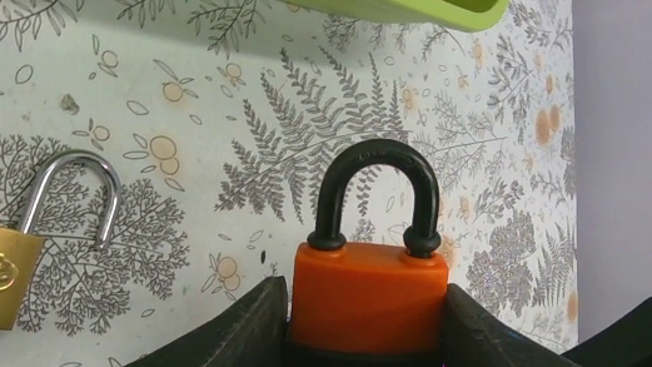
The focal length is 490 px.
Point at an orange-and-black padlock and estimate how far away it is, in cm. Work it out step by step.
Location: (361, 346)
Opposite edges: (296, 266), (447, 277)
Span in the image = sqrt((447 - 296)^2 + (277 - 266)^2) = 151 px
Real span ≈ 3.9 cm
Depth = focal length * real span / span in the image = 490 * 3.9 / 151 = 12.7 cm
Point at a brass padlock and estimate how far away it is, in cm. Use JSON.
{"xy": [8, 252], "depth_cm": 15.1}
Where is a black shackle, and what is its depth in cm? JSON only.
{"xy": [422, 239], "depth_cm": 12.7}
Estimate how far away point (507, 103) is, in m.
0.46
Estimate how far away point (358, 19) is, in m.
0.29
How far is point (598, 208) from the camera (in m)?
0.64
